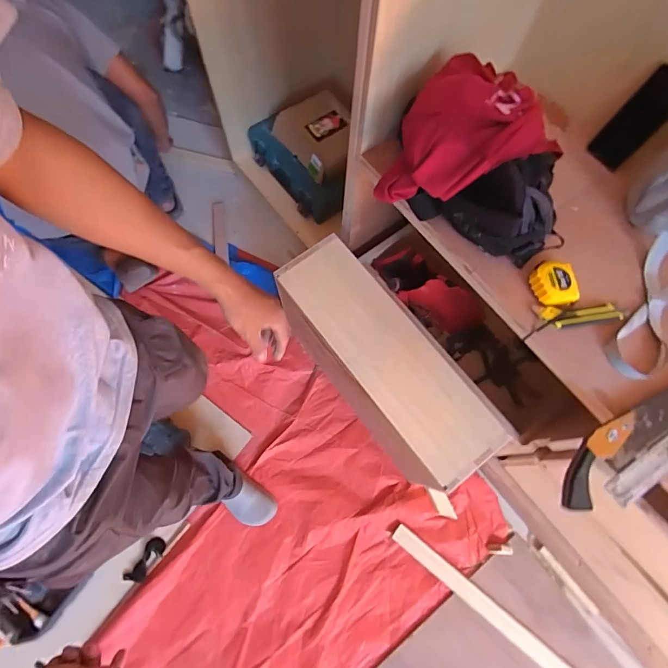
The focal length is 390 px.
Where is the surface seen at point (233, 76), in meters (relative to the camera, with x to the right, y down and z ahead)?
(-0.323, -0.828, 1.264)

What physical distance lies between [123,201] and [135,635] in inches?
45.37

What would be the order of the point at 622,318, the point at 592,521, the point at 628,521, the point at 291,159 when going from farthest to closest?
the point at 291,159, the point at 592,521, the point at 628,521, the point at 622,318

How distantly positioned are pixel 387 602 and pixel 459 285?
86.8 cm

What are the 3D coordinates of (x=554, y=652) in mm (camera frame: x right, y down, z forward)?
(576, 832, 1026)

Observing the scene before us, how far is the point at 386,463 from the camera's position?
3.841 feet

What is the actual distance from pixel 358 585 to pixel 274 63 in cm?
149.6

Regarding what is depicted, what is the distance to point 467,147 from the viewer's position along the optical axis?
57.3 centimetres

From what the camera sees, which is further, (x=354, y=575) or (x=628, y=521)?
(x=354, y=575)

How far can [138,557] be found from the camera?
3.547 ft

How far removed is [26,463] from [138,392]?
0.790 feet

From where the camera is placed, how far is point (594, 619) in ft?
3.424

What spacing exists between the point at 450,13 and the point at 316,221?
68.6cm

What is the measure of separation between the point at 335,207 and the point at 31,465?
1.082m

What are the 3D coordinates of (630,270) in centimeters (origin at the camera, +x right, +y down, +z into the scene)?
(52.3, -11.3, 69.4)

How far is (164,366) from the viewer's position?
1.938ft

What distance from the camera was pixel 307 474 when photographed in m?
1.162

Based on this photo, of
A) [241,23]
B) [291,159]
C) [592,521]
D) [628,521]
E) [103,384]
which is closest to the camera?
[103,384]

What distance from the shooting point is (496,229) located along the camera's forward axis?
629 mm

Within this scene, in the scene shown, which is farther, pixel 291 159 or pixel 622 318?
pixel 291 159

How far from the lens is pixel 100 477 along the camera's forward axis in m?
0.493

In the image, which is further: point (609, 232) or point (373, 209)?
point (373, 209)

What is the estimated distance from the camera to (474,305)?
3.772 feet
